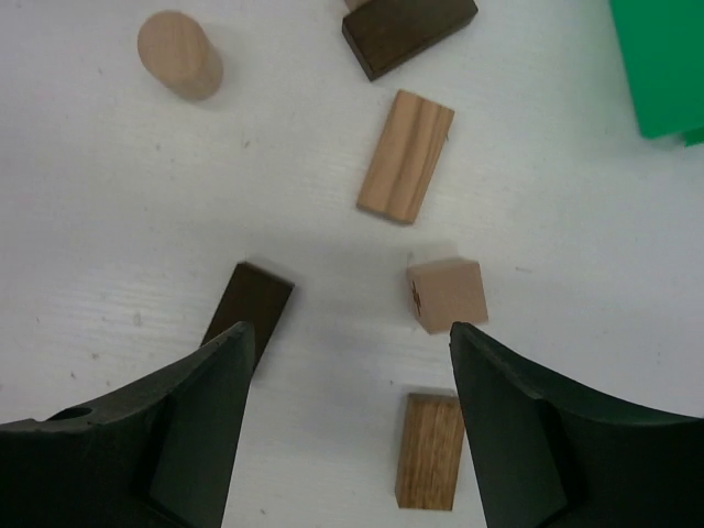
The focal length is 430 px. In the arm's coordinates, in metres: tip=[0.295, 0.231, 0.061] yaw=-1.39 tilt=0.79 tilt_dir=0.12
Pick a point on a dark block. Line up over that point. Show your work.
Dark block: pixel (255, 296)
Where the gripper would land: (349, 292)
Gap right in the image ≈ -0.046 m
Gap up in the image ≈ 0.000 m
Image right, in the arm's axes = (cos(yaw), sin(yaw)) = (cos(-1.39), sin(-1.39)) = (0.180, -0.984)
Image up, in the arm's axes = (-sin(yaw), cos(yaw)) = (0.984, 0.180)
Move = gap right * image right + gap up * image up = -0.046 * (0.180, -0.984) + 0.000 * (0.984, 0.180) = (-0.008, 0.045) m
New position = tip + move = (0.295, 0.231) + (-0.008, 0.045) = (0.287, 0.276) m
Distance to move = sqrt((-0.008)^2 + 0.045^2) = 0.046 m
Lined up to begin with (within 0.02 m)? 0.046 >= 0.02, so no
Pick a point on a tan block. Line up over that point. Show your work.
Tan block: pixel (433, 429)
Where the gripper would land: (349, 292)
Gap right in the image ≈ 0.043 m
Gap up in the image ≈ -0.070 m
Image right, in the arm's axes = (cos(yaw), sin(yaw)) = (cos(-1.39), sin(-1.39)) = (0.180, -0.984)
Image up, in the arm's axes = (-sin(yaw), cos(yaw)) = (0.984, 0.180)
Move = gap right * image right + gap up * image up = 0.043 * (0.180, -0.984) + (-0.070) * (0.984, 0.180) = (-0.061, -0.055) m
New position = tip + move = (0.295, 0.231) + (-0.061, -0.055) = (0.234, 0.176) m
Distance to move = sqrt((-0.061)^2 + (-0.055)^2) = 0.082 m
Lined up to begin with (within 0.02 m)? 0.082 >= 0.02, so no
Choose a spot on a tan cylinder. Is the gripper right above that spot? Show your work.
Tan cylinder: pixel (177, 52)
Where the gripper would land: (349, 292)
Gap right in the image ≈ -0.073 m
Gap up in the image ≈ 0.107 m
Image right, in the arm's axes = (cos(yaw), sin(yaw)) = (cos(-1.39), sin(-1.39)) = (0.180, -0.984)
Image up, in the arm's axes = (-sin(yaw), cos(yaw)) = (0.984, 0.180)
Move = gap right * image right + gap up * image up = -0.073 * (0.180, -0.984) + 0.107 * (0.984, 0.180) = (0.092, 0.091) m
New position = tip + move = (0.295, 0.231) + (0.092, 0.091) = (0.387, 0.322) m
Distance to move = sqrt(0.092^2 + 0.091^2) = 0.129 m
Lined up (within 0.02 m)? 0.129 >= 0.02, so no
